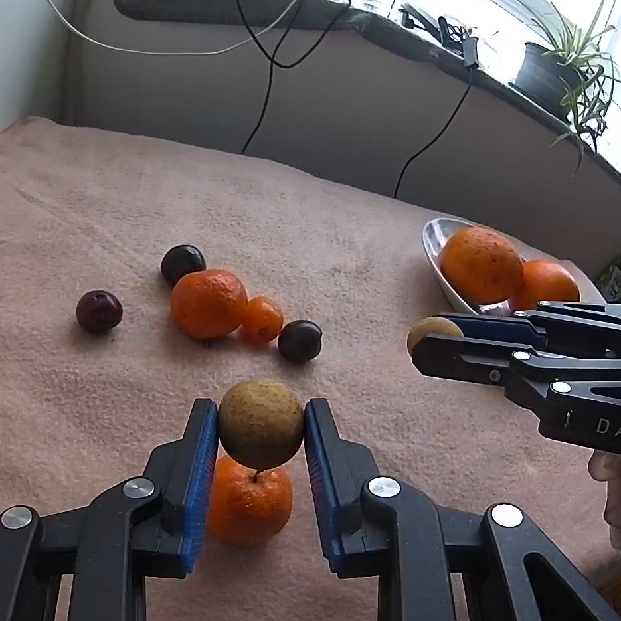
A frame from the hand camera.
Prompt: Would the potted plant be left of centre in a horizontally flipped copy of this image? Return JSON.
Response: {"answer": "yes"}

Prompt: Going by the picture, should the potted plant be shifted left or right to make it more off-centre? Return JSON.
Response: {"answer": "right"}

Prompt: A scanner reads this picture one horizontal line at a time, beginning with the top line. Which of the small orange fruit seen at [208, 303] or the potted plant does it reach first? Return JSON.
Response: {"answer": "the potted plant"}

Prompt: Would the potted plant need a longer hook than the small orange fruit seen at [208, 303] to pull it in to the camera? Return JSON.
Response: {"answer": "yes"}

